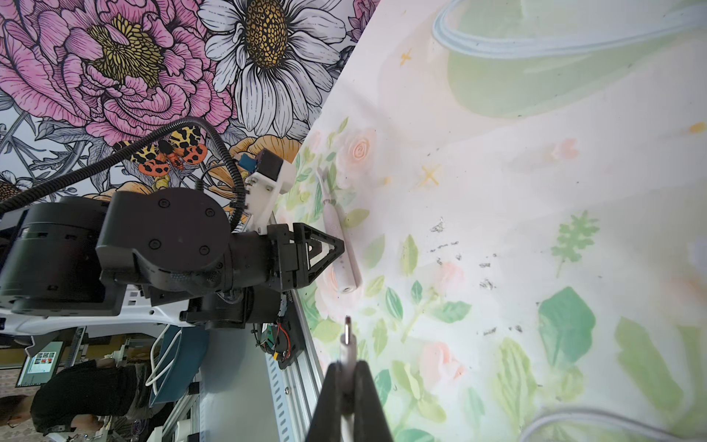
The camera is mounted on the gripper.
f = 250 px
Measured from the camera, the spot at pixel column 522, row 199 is 21.4 cm away.
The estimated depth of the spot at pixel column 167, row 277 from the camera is 16.6 cm.
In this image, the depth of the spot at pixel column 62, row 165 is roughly 44.5 cm.
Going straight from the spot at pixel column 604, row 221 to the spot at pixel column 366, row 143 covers 28.2 cm.
